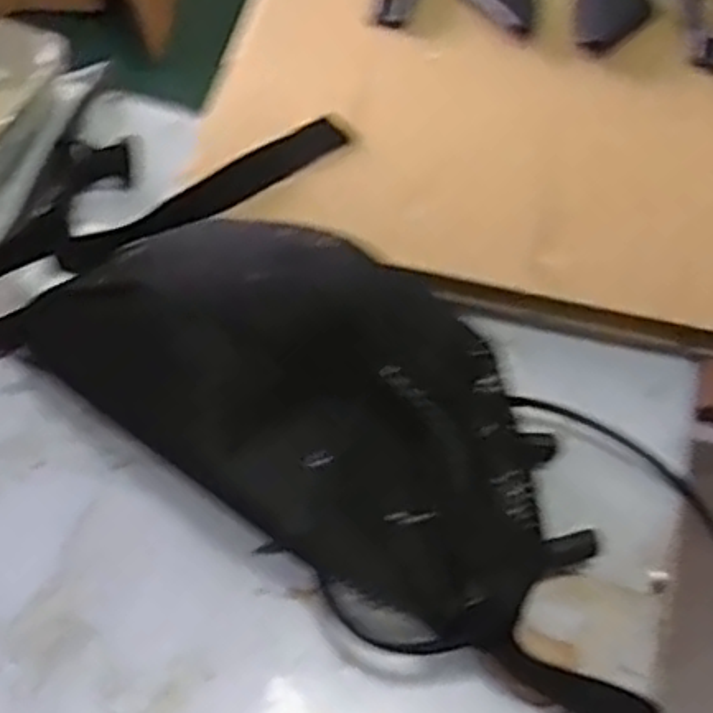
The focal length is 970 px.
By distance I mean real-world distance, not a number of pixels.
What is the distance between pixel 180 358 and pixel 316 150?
0.213 m

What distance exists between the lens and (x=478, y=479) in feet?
1.420

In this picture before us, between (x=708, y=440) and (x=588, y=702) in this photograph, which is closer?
(x=588, y=702)

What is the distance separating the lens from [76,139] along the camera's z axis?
0.584 metres

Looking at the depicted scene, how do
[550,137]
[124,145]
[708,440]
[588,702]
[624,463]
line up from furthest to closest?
1. [708,440]
2. [550,137]
3. [124,145]
4. [624,463]
5. [588,702]

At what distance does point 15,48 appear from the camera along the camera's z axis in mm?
607

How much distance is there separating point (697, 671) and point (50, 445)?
0.591 metres

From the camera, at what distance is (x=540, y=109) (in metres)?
0.654

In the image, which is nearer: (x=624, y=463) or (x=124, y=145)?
(x=624, y=463)

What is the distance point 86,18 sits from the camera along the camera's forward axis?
1883 mm

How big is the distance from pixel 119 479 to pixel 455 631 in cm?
17.4

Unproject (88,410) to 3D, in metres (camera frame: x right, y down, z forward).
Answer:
(-0.135, 0.027, 0.478)

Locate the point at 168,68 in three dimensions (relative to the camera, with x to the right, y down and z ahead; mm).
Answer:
(-382, -579, 1980)

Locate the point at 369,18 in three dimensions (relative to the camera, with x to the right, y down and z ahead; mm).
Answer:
(7, -225, 676)

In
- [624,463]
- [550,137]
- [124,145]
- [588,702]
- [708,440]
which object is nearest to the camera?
[588,702]

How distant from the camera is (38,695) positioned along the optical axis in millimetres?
401

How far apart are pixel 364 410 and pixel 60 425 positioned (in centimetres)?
15.8

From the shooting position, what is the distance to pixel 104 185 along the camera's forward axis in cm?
58.1

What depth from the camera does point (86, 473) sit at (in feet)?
1.517

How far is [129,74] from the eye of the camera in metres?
1.947

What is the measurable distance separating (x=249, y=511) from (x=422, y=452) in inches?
3.27

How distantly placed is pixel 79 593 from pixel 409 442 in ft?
0.539
